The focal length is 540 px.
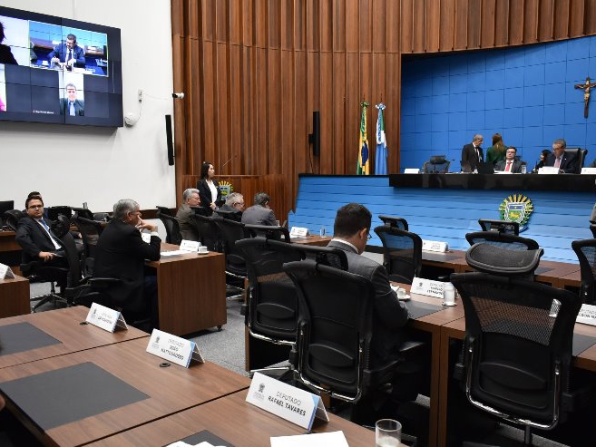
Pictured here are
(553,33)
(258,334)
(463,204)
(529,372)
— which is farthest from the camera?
(553,33)

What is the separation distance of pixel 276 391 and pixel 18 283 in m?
2.63

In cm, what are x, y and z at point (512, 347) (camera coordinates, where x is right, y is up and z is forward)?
(88, -51, 220)

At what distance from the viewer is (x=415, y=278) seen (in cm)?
315

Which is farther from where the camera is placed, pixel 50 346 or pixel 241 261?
pixel 241 261

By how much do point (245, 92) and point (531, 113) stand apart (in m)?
5.38

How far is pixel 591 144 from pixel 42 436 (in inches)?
394

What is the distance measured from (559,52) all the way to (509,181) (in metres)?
4.15

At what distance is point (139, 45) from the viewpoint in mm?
9113

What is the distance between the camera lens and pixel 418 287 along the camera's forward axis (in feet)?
10.1

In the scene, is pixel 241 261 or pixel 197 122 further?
pixel 197 122

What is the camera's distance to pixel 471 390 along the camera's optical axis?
2.32 m

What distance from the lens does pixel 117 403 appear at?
1612 mm

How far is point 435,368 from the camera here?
2.56 m

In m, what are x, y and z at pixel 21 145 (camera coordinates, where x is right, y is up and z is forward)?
(-4.06, 1.15, 7.93)

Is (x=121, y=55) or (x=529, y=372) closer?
(x=529, y=372)

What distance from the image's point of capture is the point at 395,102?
11070 mm

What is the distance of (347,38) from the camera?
35.5ft

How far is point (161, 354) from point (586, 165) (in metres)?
9.76

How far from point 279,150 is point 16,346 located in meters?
8.77

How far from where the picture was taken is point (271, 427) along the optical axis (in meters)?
1.46

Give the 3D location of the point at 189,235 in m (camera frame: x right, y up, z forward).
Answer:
(-1.29, -0.14, 6.41)

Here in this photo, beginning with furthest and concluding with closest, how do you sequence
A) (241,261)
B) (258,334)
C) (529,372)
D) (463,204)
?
(463,204), (241,261), (258,334), (529,372)
